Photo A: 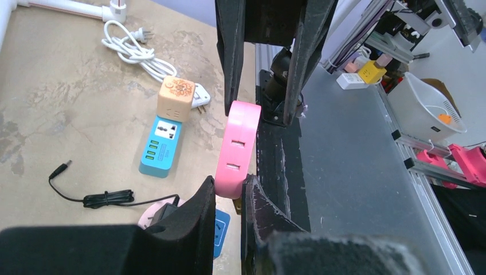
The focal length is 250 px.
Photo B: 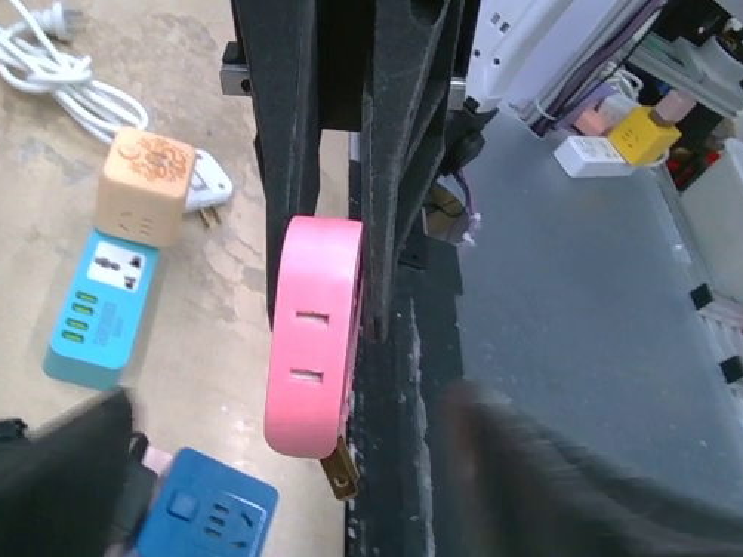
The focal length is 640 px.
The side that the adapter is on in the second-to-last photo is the left.
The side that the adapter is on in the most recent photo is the left.
